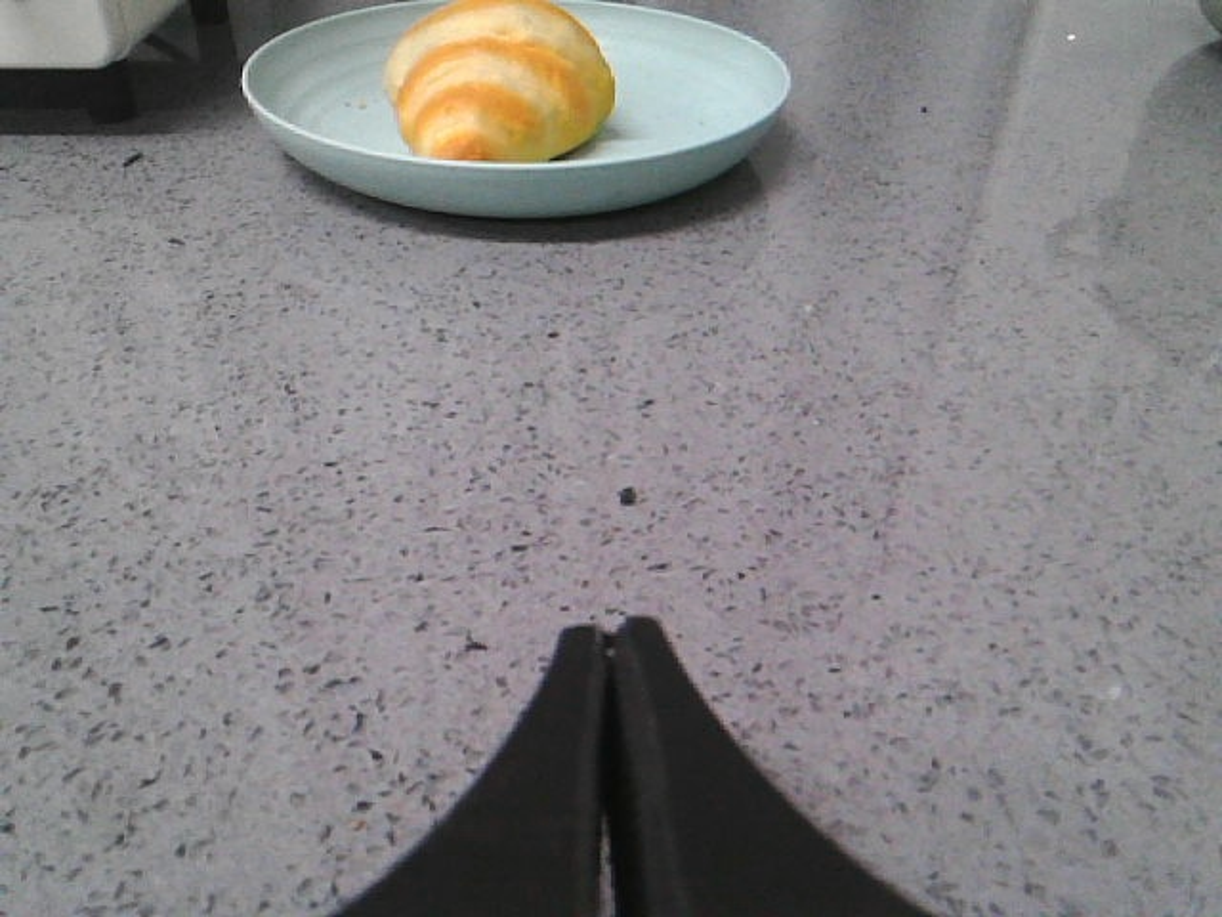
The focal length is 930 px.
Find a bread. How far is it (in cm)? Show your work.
Position in the image: (503, 81)
Edges: (384, 81), (613, 81)
Size in pixels = 613 - 384 = 229 px
Physical size ≈ 8.2 cm
Depth = focal length · physical size / size in pixels = 930 · 8.2 / 229 = 33.3 cm
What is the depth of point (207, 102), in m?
0.389
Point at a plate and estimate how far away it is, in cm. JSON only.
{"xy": [701, 90], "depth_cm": 39.1}
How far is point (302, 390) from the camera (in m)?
0.228
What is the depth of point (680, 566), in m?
0.184
